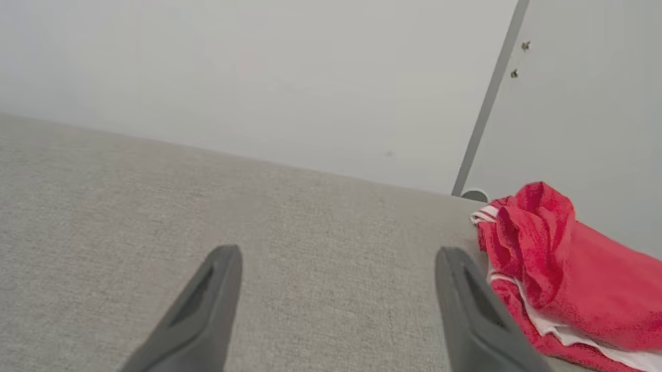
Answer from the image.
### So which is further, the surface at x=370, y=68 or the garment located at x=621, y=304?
The surface at x=370, y=68.

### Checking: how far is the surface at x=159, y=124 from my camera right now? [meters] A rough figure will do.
0.64 m.

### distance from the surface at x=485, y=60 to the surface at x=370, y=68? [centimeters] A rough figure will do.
14 cm.

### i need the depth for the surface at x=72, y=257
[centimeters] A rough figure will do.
29 cm.

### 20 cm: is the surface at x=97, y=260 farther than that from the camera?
Yes.

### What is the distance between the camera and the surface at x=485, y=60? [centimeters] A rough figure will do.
59 cm.

